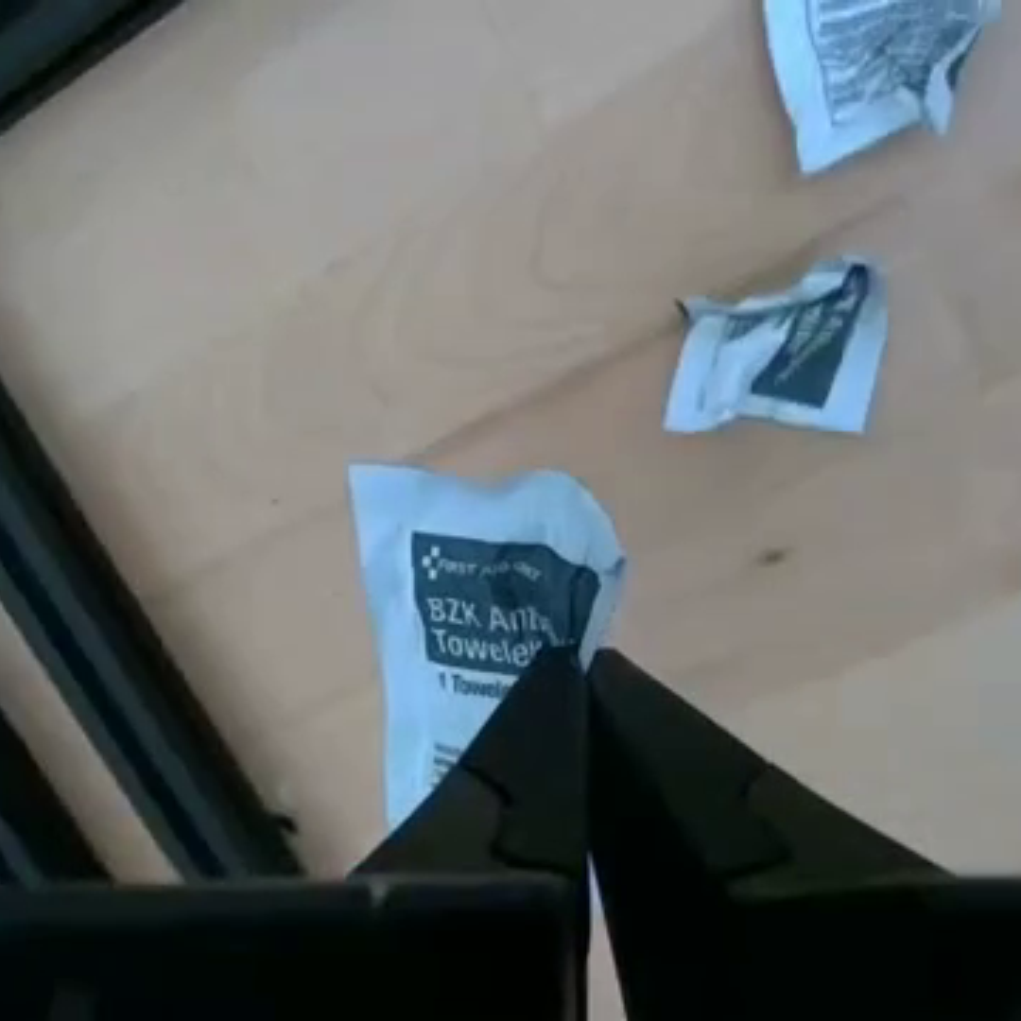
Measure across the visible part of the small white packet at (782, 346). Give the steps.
Physical size ≈ 4.3 cm
Opposite edges: (684, 346), (883, 346)
Size in the image = 883 - 684 = 199 px
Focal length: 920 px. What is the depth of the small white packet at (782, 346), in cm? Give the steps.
Distance from the camera = focal length * physical size / size in the image = 920 * 4.3 / 199 = 19.9 cm
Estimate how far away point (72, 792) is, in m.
0.26
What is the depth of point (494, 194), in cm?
20.3
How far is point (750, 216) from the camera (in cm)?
19.7
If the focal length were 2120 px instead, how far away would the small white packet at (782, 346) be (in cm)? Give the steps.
Distance from the camera = focal length * physical size / size in the image = 2120 * 4.3 / 199 = 45.8 cm
